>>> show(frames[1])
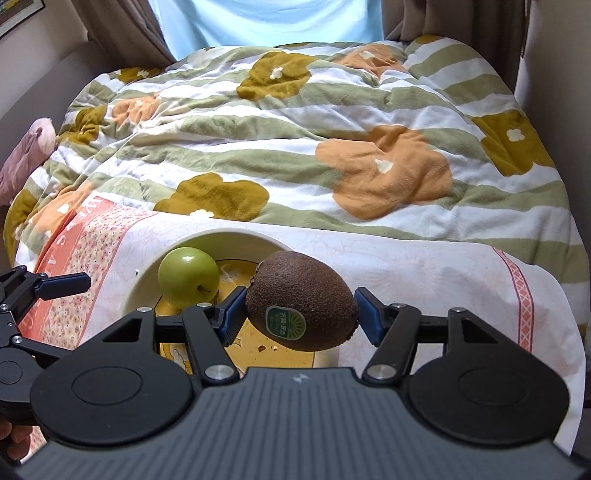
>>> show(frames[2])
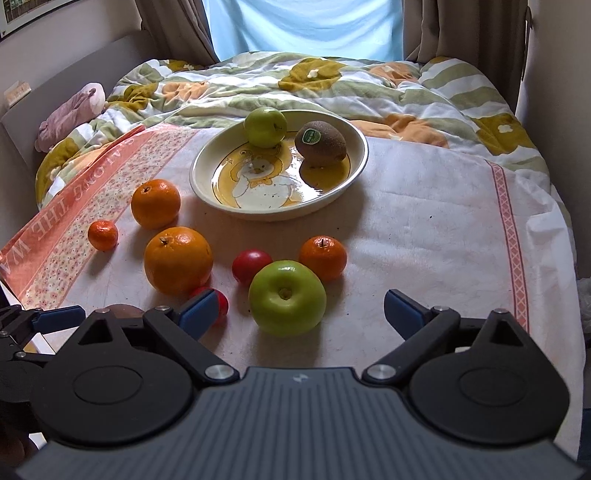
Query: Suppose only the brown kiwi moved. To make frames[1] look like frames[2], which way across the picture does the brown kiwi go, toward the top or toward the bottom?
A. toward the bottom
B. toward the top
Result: B
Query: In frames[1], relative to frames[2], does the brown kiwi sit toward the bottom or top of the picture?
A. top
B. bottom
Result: B
